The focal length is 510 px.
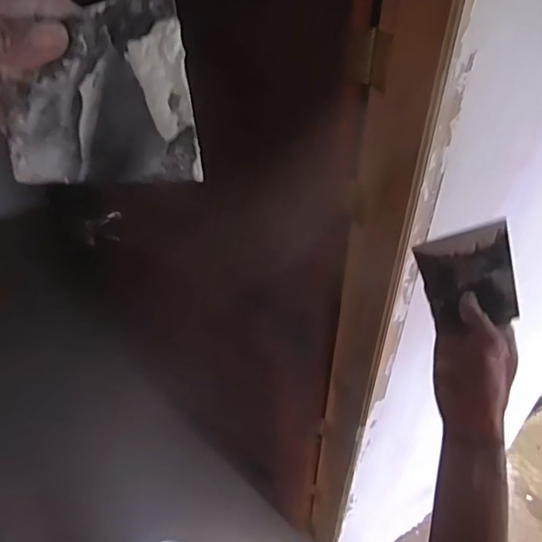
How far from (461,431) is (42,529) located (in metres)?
1.58

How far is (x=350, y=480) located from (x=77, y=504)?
897 mm

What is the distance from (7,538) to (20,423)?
320 millimetres

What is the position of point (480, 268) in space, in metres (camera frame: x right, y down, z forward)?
(0.208, -0.006, 0.492)

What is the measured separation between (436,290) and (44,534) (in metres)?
1.58

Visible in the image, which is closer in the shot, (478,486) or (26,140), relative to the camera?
(26,140)

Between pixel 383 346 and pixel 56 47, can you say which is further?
pixel 383 346

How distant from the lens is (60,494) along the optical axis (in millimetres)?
1692

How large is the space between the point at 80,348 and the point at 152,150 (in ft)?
6.00

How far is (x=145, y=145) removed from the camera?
0.26 meters

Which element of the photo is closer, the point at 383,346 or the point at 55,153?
the point at 55,153

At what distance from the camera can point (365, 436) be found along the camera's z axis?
42.76 inches

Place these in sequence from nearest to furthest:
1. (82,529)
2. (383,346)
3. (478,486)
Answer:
(478,486) → (383,346) → (82,529)

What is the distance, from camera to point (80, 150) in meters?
0.26

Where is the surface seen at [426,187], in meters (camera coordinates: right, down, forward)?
(0.201, -0.110, 0.626)

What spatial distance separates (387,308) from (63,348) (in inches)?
59.41

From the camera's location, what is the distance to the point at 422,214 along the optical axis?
66.0 centimetres

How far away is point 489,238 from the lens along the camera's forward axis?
501 mm

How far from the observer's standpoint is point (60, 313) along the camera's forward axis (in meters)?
1.98

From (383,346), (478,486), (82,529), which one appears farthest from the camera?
(82,529)

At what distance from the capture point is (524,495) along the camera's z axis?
6.120 ft

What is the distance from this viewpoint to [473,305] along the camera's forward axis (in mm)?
479

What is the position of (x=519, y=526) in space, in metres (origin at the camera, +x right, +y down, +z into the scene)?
(0.855, 0.845, 1.811)
